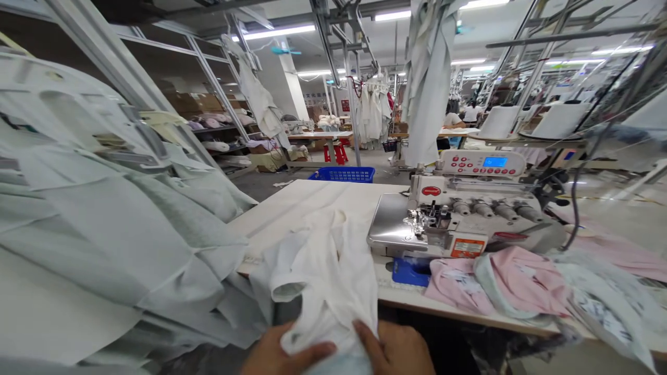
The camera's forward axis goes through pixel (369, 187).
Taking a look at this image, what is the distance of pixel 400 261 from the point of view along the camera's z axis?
374 millimetres

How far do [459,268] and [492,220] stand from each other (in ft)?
0.46

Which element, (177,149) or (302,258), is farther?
(177,149)

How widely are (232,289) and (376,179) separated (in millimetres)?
2555

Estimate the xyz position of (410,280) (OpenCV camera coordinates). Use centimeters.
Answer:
(8.2, 24.7, 33.4)

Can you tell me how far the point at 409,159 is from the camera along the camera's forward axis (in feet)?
3.52

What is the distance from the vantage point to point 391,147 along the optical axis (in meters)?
2.41

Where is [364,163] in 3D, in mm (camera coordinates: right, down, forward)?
(-95, -645, 3282)

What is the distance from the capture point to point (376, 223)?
1.214ft

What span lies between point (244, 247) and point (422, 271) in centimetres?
40.1

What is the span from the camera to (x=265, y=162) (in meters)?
2.92

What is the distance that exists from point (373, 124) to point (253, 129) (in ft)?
10.27

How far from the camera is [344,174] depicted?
2277mm

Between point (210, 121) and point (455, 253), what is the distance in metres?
4.43

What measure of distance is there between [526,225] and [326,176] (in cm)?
214.8

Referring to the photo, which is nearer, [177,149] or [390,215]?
[390,215]

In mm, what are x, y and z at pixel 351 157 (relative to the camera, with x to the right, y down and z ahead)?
(-386, -879, 3645)

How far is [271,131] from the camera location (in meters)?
1.64

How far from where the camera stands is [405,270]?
35.2 cm

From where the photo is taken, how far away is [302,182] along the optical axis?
2.600 ft
